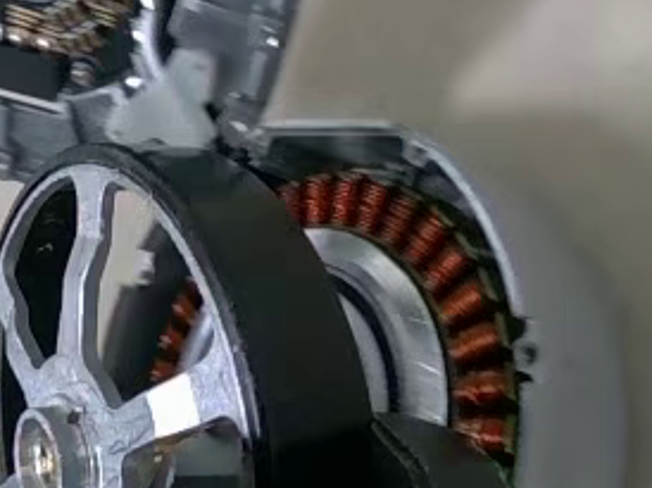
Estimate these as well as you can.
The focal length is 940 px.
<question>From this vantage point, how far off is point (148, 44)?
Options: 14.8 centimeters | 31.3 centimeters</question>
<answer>14.8 centimeters</answer>
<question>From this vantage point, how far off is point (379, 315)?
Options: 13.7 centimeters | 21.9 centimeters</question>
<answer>13.7 centimeters</answer>
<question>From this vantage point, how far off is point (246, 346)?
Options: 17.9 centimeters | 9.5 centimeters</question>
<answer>9.5 centimeters</answer>
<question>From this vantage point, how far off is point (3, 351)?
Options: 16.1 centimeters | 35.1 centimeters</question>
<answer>16.1 centimeters</answer>
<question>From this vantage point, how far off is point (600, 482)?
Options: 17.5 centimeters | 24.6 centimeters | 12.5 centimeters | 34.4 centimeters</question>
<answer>12.5 centimeters</answer>
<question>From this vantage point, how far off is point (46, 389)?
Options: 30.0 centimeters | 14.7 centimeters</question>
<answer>14.7 centimeters</answer>
